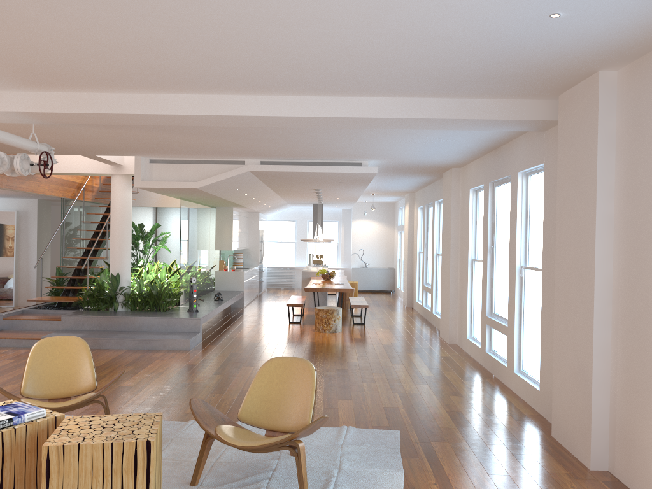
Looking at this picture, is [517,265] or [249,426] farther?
[517,265]

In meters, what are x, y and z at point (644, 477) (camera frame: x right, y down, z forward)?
(1.98, 1.45, 3.51)

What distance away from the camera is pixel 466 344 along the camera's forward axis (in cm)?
809

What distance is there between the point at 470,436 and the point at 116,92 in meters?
4.10

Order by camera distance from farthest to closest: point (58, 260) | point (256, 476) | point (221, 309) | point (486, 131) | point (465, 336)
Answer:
point (58, 260) → point (221, 309) → point (465, 336) → point (486, 131) → point (256, 476)

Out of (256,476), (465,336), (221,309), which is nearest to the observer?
(256,476)

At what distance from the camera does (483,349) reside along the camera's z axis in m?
7.19

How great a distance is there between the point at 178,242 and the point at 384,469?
10470 mm

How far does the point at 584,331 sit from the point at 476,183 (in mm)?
3878

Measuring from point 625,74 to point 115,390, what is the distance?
210 inches

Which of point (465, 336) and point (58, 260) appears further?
point (58, 260)

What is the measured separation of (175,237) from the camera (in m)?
13.5

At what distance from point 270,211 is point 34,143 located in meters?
10.8

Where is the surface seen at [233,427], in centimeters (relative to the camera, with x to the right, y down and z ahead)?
(-60, 118, 365)

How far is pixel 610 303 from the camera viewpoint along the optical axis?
13.0ft

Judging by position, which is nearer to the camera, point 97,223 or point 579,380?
point 579,380

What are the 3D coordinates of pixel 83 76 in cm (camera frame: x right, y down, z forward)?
(-184, -128, 429)

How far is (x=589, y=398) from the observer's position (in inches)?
157

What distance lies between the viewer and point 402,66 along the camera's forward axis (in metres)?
3.92

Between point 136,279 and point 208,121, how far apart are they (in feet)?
19.1

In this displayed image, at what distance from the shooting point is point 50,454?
2869 millimetres

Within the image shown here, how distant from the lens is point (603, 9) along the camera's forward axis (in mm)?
2899

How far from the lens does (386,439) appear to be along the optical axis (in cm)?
449
